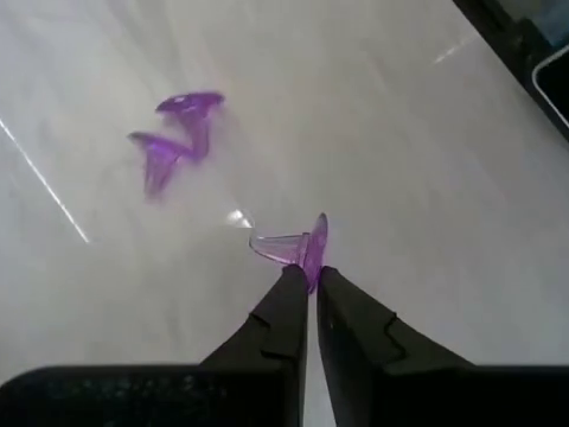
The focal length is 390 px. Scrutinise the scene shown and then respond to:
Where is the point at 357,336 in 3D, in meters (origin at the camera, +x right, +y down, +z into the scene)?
(0.013, 0.022, 0.068)

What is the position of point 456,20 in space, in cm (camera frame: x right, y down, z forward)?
(7.4, -8.2, 16.5)

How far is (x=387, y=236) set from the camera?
14.8 cm

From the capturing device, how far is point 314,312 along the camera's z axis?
0.135 metres

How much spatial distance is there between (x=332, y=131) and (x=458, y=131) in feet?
0.174

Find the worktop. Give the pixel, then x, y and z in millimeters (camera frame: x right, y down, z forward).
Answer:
[429, 178], at (58, -14, 154)

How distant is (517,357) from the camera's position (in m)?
0.149

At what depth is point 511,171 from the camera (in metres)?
0.159

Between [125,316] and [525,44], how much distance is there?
0.194m

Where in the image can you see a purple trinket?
(302, 242)

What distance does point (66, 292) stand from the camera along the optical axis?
13.0cm

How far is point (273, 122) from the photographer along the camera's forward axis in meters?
0.148

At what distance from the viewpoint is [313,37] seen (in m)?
0.155

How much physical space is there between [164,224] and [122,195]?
0.018 meters

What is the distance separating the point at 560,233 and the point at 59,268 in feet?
0.636

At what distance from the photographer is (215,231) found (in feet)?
0.457

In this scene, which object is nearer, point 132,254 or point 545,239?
point 132,254
